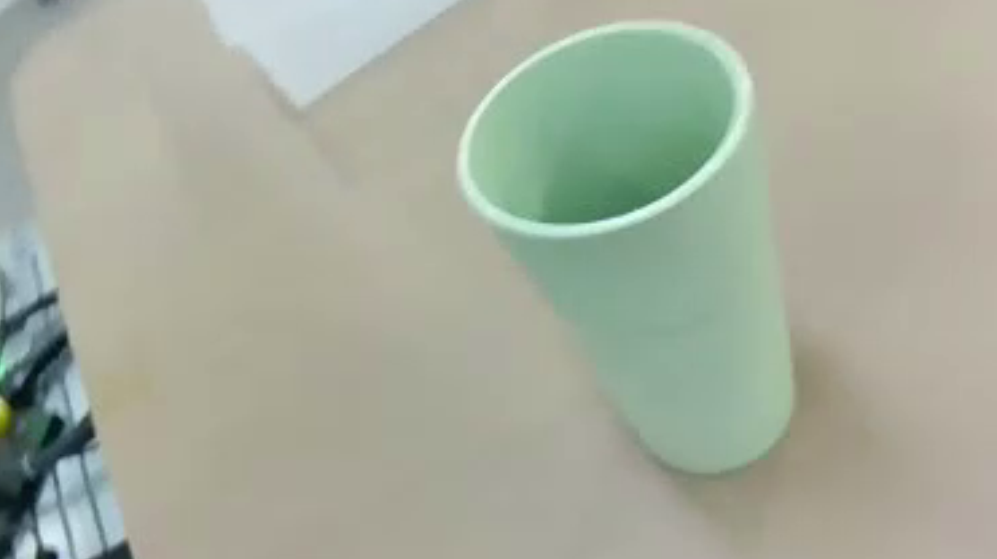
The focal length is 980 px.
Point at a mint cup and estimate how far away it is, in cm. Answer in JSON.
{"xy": [614, 165], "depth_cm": 32.9}
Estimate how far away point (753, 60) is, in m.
0.486
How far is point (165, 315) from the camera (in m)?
0.573
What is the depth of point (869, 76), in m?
0.445
